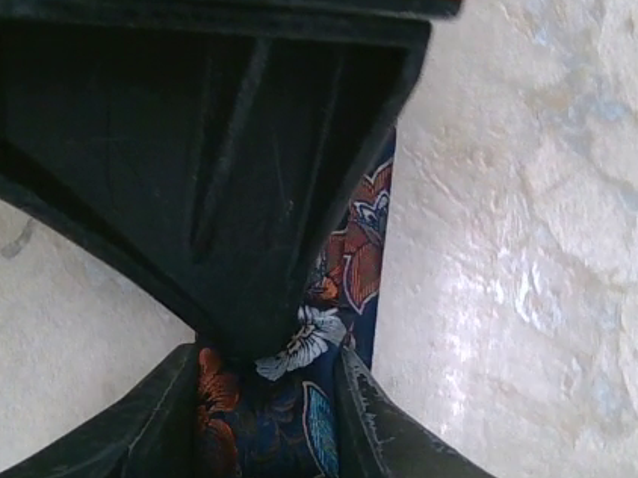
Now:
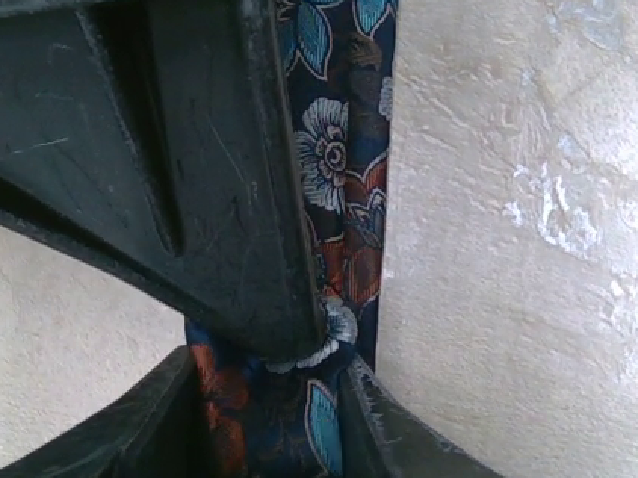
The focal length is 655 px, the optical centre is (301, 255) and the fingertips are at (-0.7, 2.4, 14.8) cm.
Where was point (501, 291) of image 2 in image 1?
[482, 360]
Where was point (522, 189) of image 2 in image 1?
[504, 270]
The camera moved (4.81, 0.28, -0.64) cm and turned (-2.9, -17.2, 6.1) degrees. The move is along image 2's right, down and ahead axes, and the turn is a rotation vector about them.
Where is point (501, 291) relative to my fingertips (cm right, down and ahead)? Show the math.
Same point in image 1: (482, 360)
Lens distortion: small
Corrected for the turn = (482, 360) rotated by (2.9, 17.2, -6.1) degrees = (729, 305)
Parallax in x = 729 - 501 = 228 px
Pixels from centre = 729 - 301 = 428 px
Depth = (focal length · move right - pixels from centre · move ahead) / parallax = (655 · 4.81 - 428 · (-0.64)) / 228 = (3150.55 - (-273.92)) / 228 = 3424.47 / 228 = 15.0 cm
Right of the camera = (x - centre x) · depth / focal length = (501 - 301) · 15.0 / 655 = 4.6 cm
Down from the camera = (y - centre y) · depth / focal length = (291 - 255) · 15.0 / 655 = 0.8 cm
From the fingertips = (right, down, depth) - fingertips = (4.6, 0.8, 15.0) - (-0.7, 2.4, 14.8) = (5.3, -1.6, 0.2) cm
Would closing now pinch that exact spot? no
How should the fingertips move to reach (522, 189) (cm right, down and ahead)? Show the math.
Same point in image 1: (504, 270)
Lens distortion: small
Corrected for the turn = (504, 270) rotated by (2.9, 17.2, -6.1) degrees = (748, 200)
Parallax in x = 748 - 522 = 226 px
Pixels from centre = 748 - 301 = 447 px
Depth = (focal length · move right - pixels from centre · move ahead) / parallax = (655 · 4.81 - 447 · (-0.64)) / 226 = (3150.55 - (-286.08)) / 226 = 3436.63 / 226 = 15.2 cm
Right of the camera = (x - centre x) · depth / focal length = (522 - 301) · 15.2 / 655 = 5.1 cm
Down from the camera = (y - centre y) · depth / focal length = (189 - 255) · 15.2 / 655 = -1.5 cm
From the fingertips = (right, down, depth) - fingertips = (5.1, -1.5, 15.2) - (-0.7, 2.4, 14.8) = (5.8, -3.9, 0.4) cm
Would closing now pinch that exact spot? no
